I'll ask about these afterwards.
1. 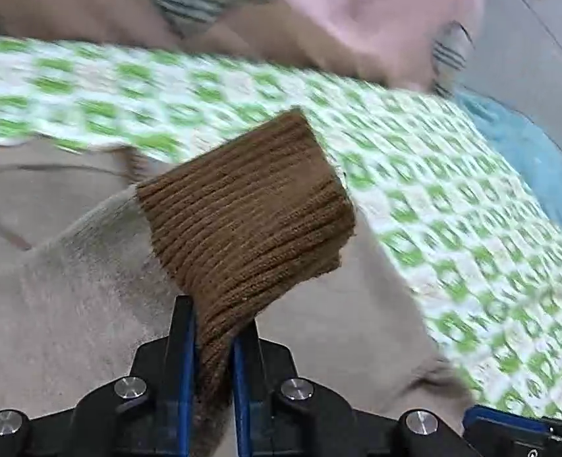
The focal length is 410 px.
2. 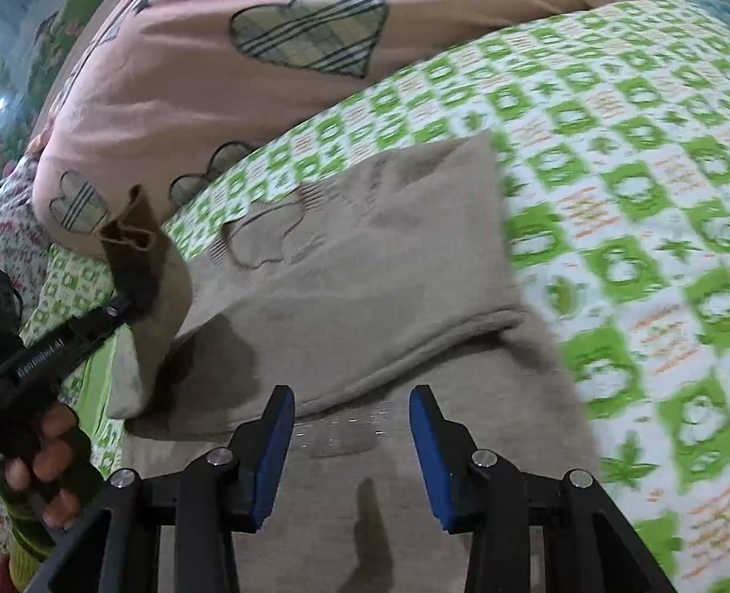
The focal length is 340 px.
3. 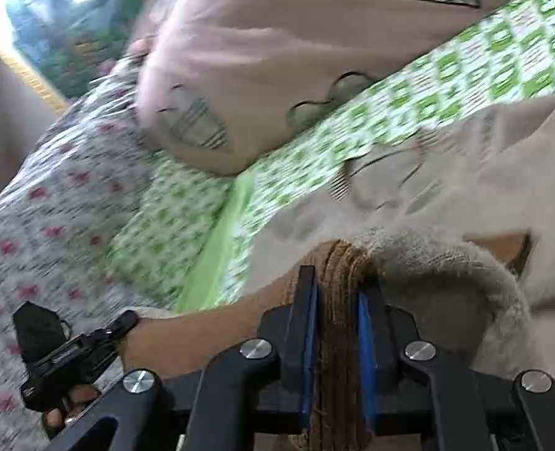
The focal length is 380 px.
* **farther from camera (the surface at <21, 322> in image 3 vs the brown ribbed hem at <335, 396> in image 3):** surface at <21, 322> in image 3
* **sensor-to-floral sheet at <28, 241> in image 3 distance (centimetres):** 72.2
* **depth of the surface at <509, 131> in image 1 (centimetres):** 137.4
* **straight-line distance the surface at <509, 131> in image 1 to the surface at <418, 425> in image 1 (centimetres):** 161.5
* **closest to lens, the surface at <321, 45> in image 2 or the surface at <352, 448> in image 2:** surface at <352, 448> in image 2
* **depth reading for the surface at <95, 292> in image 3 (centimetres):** 83.1
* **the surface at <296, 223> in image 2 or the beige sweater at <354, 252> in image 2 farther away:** surface at <296, 223> in image 2
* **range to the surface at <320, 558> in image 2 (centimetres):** 15.4
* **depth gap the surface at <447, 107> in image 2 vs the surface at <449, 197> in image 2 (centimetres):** 4.6
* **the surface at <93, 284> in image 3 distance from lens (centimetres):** 83.3
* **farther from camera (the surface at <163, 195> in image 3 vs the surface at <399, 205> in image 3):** surface at <163, 195> in image 3
